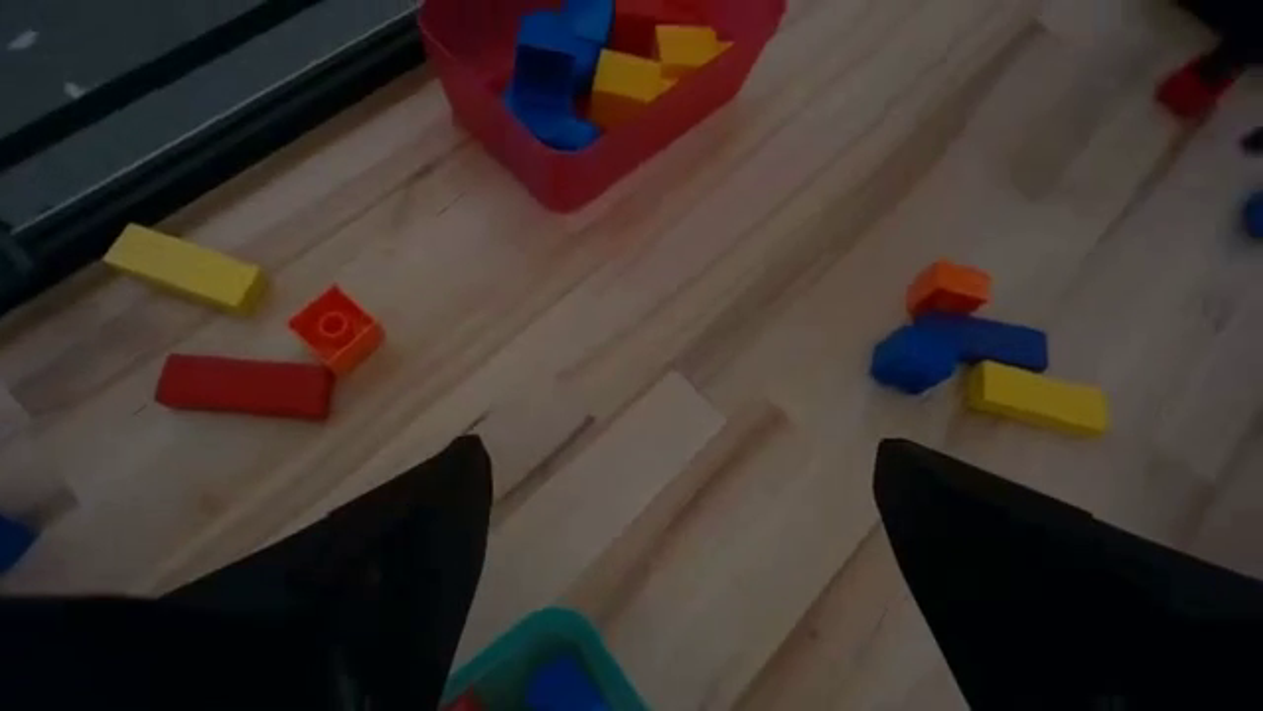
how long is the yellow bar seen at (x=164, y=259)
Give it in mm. 76 mm
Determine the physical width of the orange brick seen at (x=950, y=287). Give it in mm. 28 mm
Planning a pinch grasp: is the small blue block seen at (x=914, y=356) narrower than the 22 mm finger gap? no
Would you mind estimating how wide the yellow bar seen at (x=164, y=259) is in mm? 26 mm
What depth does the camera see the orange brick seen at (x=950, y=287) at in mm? 357 mm
